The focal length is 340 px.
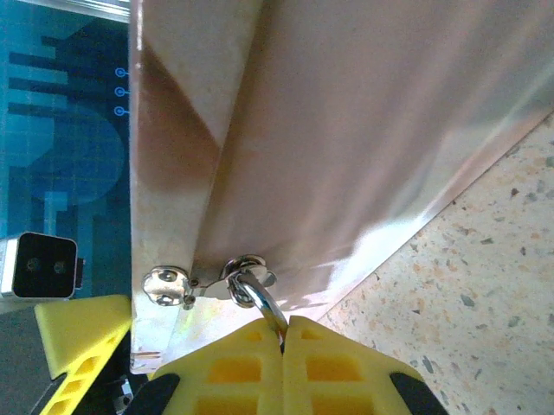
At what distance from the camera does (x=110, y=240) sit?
0.62m

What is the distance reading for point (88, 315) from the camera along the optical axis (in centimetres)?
15.5

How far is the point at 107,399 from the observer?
0.690 ft

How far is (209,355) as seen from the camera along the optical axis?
0.233ft

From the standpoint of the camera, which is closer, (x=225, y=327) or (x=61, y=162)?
(x=225, y=327)

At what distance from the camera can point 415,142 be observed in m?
0.07

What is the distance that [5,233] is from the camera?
565 mm

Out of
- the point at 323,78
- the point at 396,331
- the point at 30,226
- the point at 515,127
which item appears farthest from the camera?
the point at 30,226

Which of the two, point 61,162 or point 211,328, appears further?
point 61,162

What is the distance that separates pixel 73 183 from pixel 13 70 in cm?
21.3

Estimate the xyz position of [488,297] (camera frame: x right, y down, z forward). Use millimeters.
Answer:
(55, 23, 87)

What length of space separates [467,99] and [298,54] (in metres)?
0.04

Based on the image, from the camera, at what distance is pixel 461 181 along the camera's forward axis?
0.09 meters

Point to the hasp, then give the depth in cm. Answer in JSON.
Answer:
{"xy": [246, 274], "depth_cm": 8.9}

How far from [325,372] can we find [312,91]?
58 millimetres

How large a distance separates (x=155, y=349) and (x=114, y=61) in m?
0.65

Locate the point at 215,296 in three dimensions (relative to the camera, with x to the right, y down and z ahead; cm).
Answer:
(-1.9, 2.6, 10.4)

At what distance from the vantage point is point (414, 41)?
0.05 metres

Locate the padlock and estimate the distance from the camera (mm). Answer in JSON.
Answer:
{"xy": [268, 308], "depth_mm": 85}
